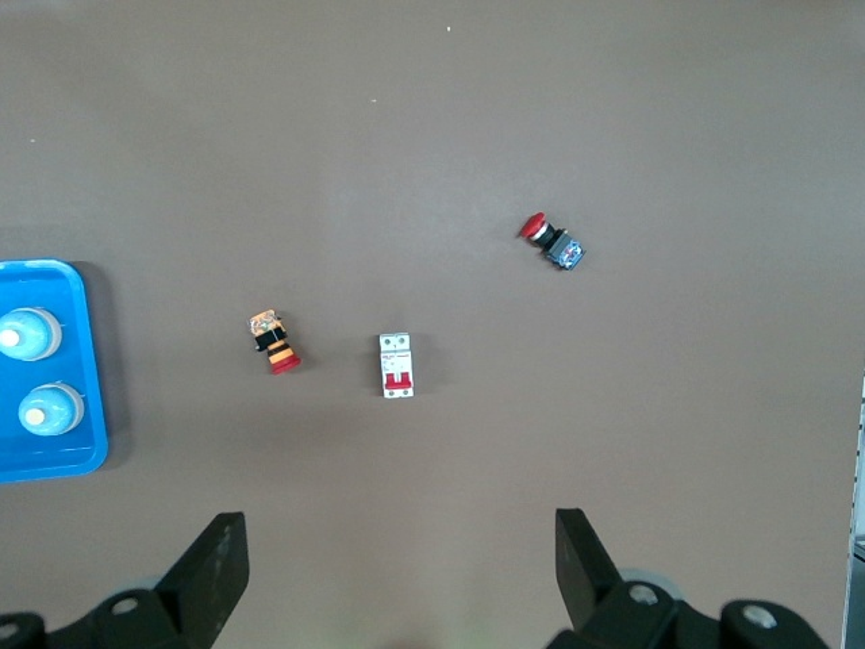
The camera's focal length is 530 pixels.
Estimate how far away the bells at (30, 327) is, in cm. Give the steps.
Physical size ≈ 6.0 cm
Endpoints: (30, 308), (30, 360)
Size in pixels = 360 - 308 = 52 px
Depth = focal length * physical size / size in pixels = 530 * 6.0 / 52 = 61.2 cm
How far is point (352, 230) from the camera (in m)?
0.66
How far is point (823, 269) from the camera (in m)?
0.72
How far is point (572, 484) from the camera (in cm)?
72.4
